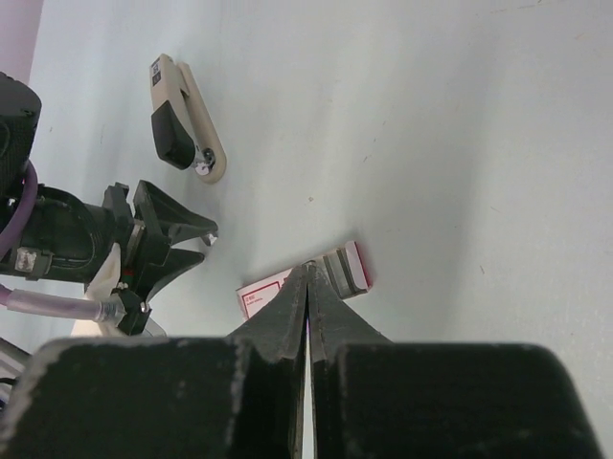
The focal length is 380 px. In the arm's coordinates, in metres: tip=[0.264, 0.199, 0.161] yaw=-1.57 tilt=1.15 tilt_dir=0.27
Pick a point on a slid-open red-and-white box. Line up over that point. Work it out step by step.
Slid-open red-and-white box: at (343, 267)
Spot straight below the gripper: (413, 286)
Gap right in the picture ≈ -0.052 m
Gap up in the picture ≈ 0.016 m
Picture right, in the arm's axes = (cos(yaw), sin(yaw)) = (cos(-1.57), sin(-1.57)) = (0.001, -1.000)
Picture up, in the arm's axes = (-sin(yaw), cos(yaw)) = (1.000, 0.001)
Move = gap right * picture right + gap up * picture up = -0.052 * (0.001, -1.000) + 0.016 * (1.000, 0.001) = (0.016, 0.052) m
New position = tip + move = (0.264, 0.199) + (0.016, 0.052) = (0.280, 0.251) m
Length of the move = sqrt(0.016^2 + 0.052^2) = 0.054 m
Lined up before moving (within 0.02 m)? 0.054 >= 0.02, so no
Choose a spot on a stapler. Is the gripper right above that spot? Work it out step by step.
Stapler: at (188, 143)
Spot straight below the gripper: (413, 286)
Gap right in the picture ≈ -0.182 m
Gap up in the picture ≈ 0.133 m
Picture right, in the arm's axes = (cos(yaw), sin(yaw)) = (cos(-1.57), sin(-1.57)) = (0.001, -1.000)
Picture up, in the arm's axes = (-sin(yaw), cos(yaw)) = (1.000, 0.001)
Move = gap right * picture right + gap up * picture up = -0.182 * (0.001, -1.000) + 0.133 * (1.000, 0.001) = (0.133, 0.182) m
New position = tip + move = (0.264, 0.199) + (0.133, 0.182) = (0.397, 0.381) m
Length of the move = sqrt(0.133^2 + 0.182^2) = 0.225 m
Lined up (within 0.02 m)? 0.225 >= 0.02, so no
